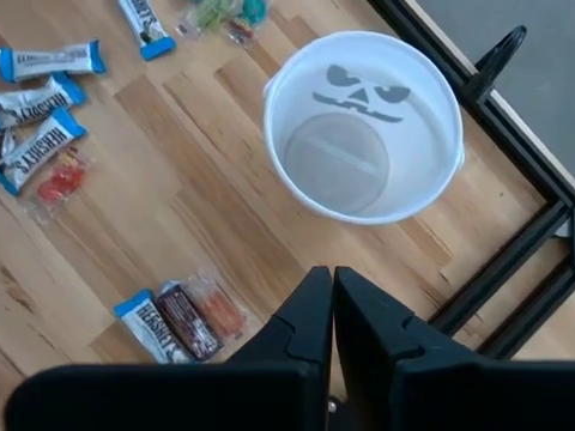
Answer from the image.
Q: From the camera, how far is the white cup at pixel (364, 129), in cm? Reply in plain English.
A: The camera is separated from the white cup at pixel (364, 129) by 40.0 cm.
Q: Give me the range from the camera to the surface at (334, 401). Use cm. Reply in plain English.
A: The range from the camera to the surface at (334, 401) is 35.7 cm.
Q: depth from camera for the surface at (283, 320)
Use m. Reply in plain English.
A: The depth of the surface at (283, 320) is 0.072 m.
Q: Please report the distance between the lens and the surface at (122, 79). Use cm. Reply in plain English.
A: Measured from the camera, the surface at (122, 79) is 39.4 cm away.
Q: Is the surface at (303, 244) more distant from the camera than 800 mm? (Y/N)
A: N
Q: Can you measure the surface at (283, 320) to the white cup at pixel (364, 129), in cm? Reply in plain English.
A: Between the surface at (283, 320) and the white cup at pixel (364, 129), the distance is 35.5 cm.
